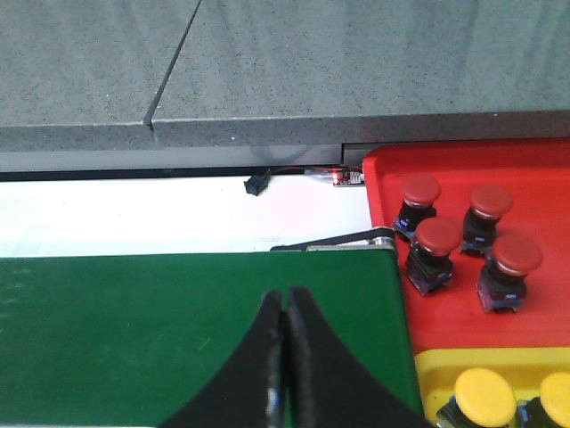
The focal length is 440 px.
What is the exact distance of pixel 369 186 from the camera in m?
0.495

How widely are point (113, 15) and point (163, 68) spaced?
0.680 feet

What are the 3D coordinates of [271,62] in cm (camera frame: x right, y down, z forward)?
(-1.4, -18.2, 57.0)

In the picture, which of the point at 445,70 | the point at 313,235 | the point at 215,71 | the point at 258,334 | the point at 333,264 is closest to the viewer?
the point at 258,334

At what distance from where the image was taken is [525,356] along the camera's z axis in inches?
13.81

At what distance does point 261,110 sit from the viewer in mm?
498

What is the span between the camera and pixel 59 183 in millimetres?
584

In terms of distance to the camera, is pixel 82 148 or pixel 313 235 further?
pixel 82 148

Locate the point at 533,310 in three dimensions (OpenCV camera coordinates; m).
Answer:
(0.231, 0.098, 0.407)

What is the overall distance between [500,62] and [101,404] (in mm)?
543

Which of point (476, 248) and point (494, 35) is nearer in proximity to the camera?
point (476, 248)

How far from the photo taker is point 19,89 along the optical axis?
0.566 meters

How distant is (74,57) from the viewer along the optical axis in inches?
24.32

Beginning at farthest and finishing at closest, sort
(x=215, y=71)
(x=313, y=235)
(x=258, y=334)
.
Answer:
(x=215, y=71)
(x=313, y=235)
(x=258, y=334)

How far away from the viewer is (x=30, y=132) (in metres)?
0.516

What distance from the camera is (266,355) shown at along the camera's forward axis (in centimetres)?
8.0

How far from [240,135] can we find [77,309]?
0.249 metres

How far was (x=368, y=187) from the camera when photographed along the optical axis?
1.621 ft

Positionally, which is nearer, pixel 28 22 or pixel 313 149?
pixel 313 149

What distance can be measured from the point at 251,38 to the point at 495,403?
0.526m

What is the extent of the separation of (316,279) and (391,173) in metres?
0.225

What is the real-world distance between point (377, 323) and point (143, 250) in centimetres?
28.0

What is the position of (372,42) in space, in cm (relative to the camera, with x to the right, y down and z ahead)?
(12.1, -21.5, 58.9)
